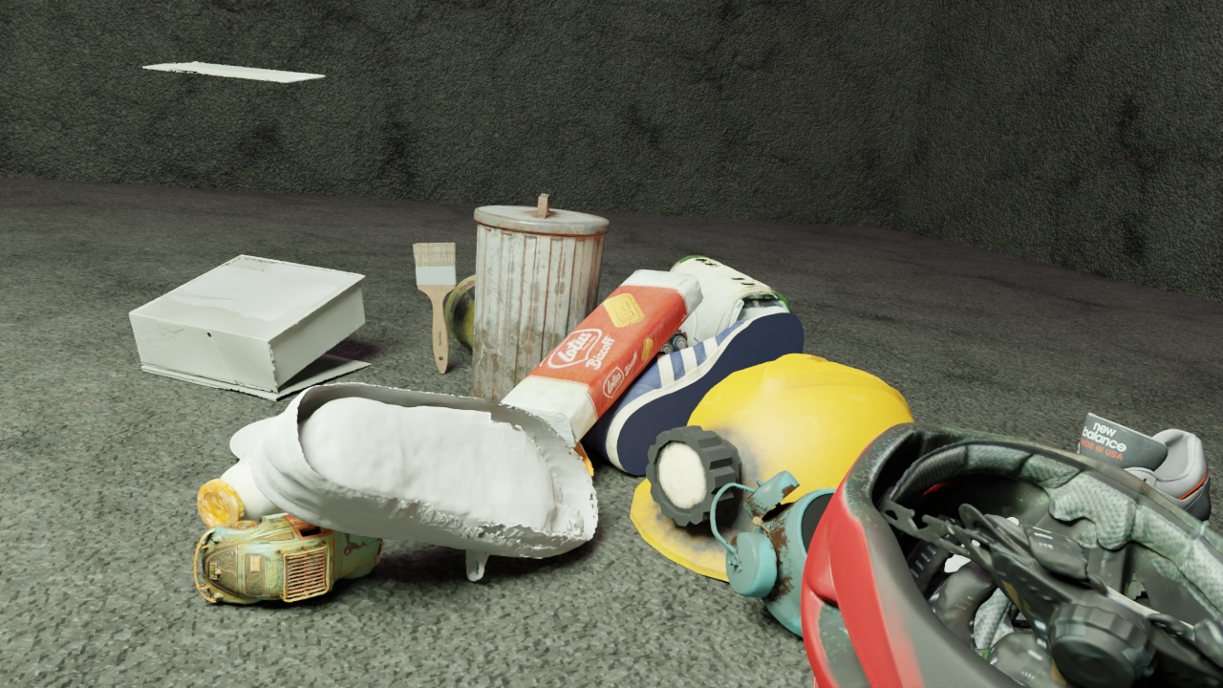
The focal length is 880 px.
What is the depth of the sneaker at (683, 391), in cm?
82.1
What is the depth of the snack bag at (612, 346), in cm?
76.9
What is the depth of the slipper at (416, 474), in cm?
54.2
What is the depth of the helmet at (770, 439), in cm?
67.0
